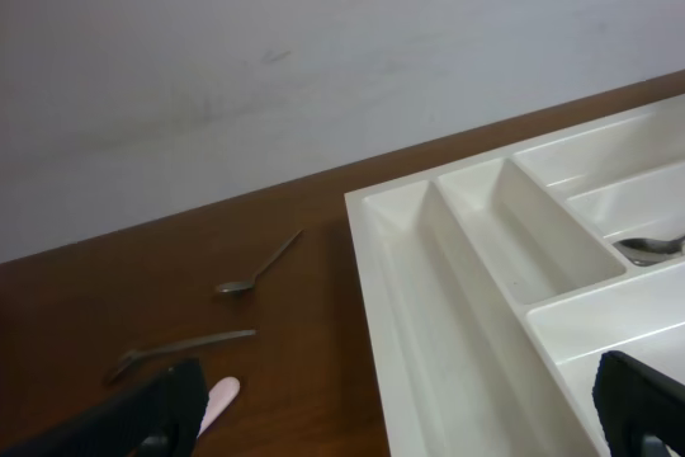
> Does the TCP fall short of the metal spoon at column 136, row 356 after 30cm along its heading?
no
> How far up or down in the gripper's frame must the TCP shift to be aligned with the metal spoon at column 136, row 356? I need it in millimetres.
down 193mm
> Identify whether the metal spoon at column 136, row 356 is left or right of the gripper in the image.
left
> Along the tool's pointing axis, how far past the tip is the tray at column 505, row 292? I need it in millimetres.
150mm
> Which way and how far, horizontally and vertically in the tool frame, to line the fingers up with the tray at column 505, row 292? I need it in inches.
right 2.6in; down 3.2in
